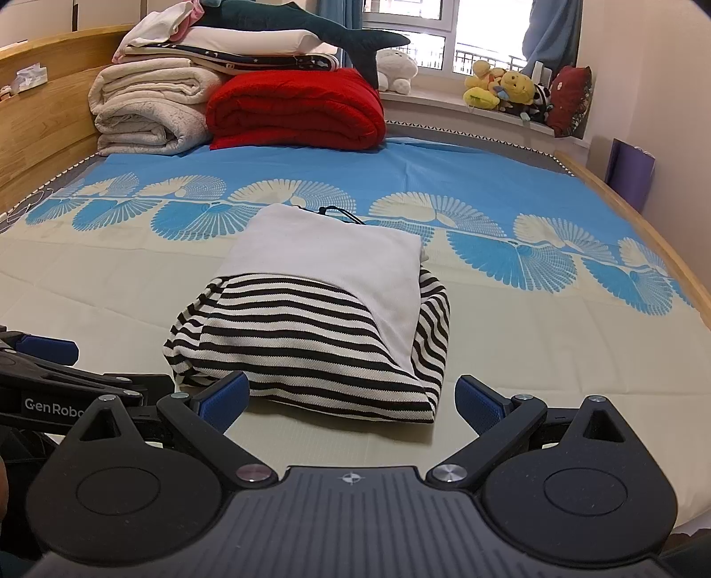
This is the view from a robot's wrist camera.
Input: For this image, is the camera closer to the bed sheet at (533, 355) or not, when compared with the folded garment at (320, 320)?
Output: no
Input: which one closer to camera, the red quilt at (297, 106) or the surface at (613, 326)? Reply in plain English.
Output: It looks like the surface at (613, 326) is nearer.
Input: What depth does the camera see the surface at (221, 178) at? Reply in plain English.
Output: That's 777 mm.
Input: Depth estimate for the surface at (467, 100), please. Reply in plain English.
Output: Depth: 1245 mm.
